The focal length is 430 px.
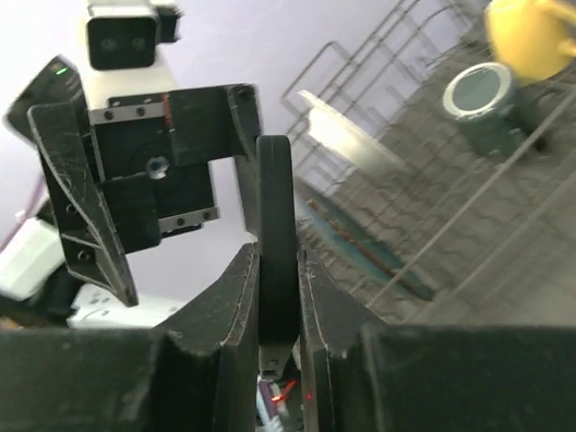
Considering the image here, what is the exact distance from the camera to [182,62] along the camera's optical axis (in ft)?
2.361

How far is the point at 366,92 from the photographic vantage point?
81.1 centimetres

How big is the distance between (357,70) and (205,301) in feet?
2.492

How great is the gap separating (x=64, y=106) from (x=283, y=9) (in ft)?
1.936

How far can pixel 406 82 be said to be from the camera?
82.9 cm

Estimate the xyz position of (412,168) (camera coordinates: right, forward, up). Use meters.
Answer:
(0.194, 0.661, 0.074)

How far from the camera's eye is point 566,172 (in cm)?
49.4

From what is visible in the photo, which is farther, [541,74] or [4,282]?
[541,74]

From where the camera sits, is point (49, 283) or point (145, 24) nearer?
point (145, 24)

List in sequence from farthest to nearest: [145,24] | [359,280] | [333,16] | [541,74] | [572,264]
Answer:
1. [333,16]
2. [359,280]
3. [541,74]
4. [572,264]
5. [145,24]

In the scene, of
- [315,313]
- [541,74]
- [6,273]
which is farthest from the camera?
[541,74]

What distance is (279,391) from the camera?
0.650m

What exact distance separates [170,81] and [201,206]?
0.089 m

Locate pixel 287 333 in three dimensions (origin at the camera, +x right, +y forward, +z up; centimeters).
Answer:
(0.0, 12.1, -3.3)

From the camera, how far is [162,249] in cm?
84.8

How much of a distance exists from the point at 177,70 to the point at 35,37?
0.708 feet

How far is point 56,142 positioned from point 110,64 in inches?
2.71

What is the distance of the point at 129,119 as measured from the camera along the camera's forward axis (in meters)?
0.271

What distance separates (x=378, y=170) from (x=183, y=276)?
495 mm

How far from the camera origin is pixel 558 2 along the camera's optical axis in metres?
0.482

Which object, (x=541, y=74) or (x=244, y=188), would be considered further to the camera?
(x=541, y=74)

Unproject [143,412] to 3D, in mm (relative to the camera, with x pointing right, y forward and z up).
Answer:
(-12, 35, -16)

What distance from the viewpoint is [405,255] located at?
1.914 feet
